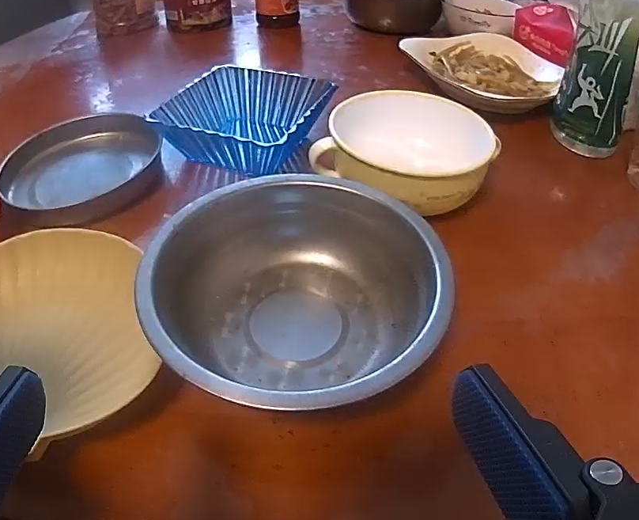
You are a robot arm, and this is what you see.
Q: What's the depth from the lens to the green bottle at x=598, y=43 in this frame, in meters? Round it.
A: About 0.32 m.
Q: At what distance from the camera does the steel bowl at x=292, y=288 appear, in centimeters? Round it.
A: Estimated at 27 cm.
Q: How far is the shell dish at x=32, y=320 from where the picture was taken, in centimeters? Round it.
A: Around 24 cm.
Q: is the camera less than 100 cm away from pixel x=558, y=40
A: Yep
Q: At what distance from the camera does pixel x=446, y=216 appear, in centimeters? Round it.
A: Approximately 32 cm.
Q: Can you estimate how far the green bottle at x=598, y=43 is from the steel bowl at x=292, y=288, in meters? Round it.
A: About 0.31 m apart.
